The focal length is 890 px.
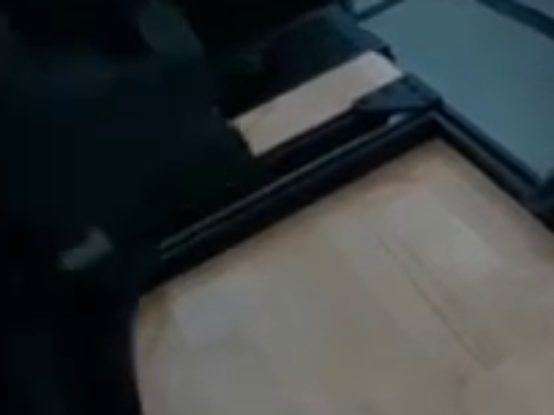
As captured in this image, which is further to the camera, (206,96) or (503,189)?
(503,189)

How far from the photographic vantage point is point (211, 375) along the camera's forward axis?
62.1 cm

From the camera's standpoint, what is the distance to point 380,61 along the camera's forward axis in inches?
33.89

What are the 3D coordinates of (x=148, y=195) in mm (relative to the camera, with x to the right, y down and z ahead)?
(-32, -3, 246)

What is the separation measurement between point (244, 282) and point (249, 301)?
0.080 feet

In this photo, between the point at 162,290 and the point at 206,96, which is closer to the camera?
the point at 206,96

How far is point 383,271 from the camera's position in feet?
2.10

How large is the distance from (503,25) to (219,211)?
1.97m

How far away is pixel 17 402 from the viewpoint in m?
0.27

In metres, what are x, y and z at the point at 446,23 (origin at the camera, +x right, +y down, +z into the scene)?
(0.497, -0.537, 2.632)

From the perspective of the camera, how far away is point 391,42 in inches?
104.24

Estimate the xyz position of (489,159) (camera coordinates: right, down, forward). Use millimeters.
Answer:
(162, -37, 673)

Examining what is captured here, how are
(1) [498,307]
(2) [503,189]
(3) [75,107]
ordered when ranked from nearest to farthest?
1. (3) [75,107]
2. (1) [498,307]
3. (2) [503,189]

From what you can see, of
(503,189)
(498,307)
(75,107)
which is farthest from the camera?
(503,189)

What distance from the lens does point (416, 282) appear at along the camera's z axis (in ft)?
2.03

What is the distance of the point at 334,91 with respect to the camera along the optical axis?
2.769 ft

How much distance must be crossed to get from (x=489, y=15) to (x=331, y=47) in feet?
3.72

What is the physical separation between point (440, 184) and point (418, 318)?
145 millimetres

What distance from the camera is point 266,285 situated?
2.219 feet

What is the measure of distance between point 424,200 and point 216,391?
216 mm

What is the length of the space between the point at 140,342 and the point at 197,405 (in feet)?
0.30

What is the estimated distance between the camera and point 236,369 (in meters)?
0.61
